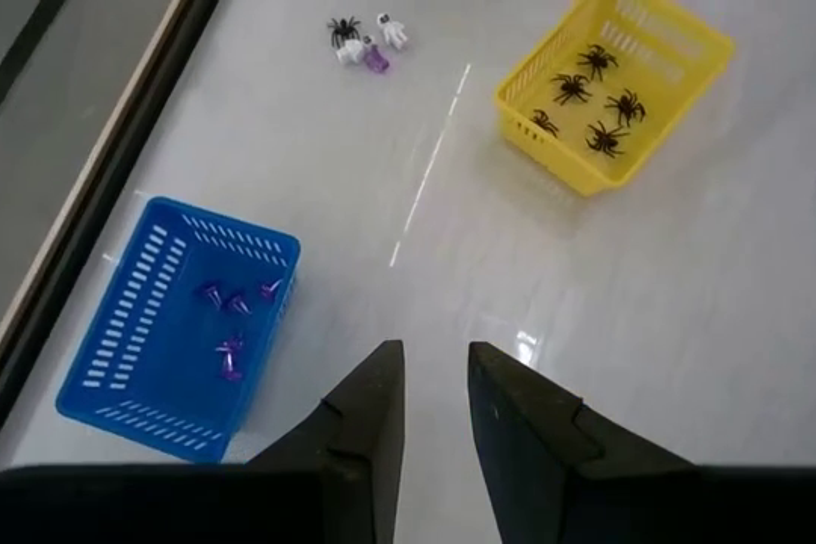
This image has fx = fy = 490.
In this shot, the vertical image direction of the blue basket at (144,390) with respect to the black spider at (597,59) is down.
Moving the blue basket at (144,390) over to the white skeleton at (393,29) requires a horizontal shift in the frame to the right.
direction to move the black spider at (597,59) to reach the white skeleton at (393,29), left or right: left
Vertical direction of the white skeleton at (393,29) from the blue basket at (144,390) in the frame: up
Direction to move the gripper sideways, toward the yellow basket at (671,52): right.
